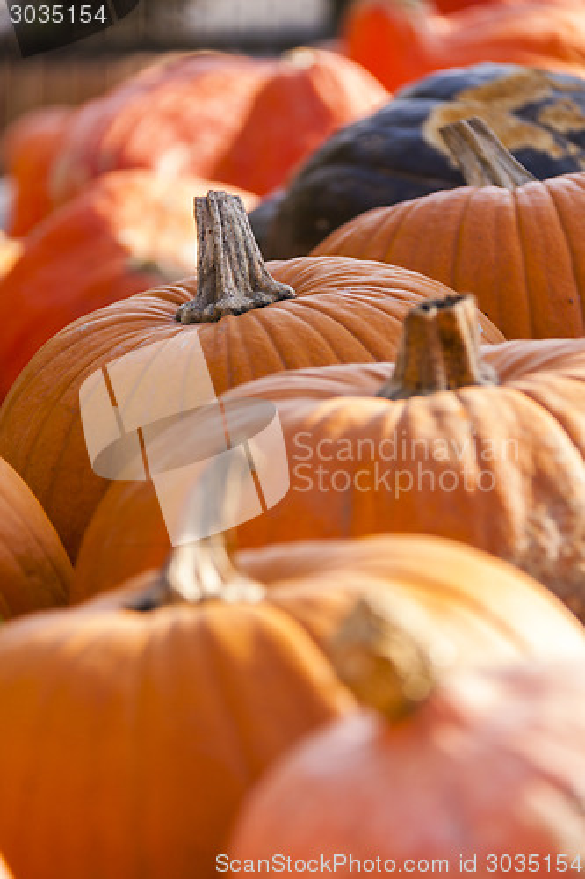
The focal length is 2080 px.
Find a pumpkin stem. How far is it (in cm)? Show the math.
Position in the image: (206, 552)
Endpoints: (190, 603), (234, 456)
Size in the image = √((234 - 190)² + (603 - 456)²) = 153 px
Real size ≈ 8.0 cm
Depth = focal length · real size / size in the image = 2080 · 8.0 / 153 = 108.8 cm
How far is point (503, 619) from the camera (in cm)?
105.5
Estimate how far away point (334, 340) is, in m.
1.49
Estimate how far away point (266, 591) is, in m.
1.09
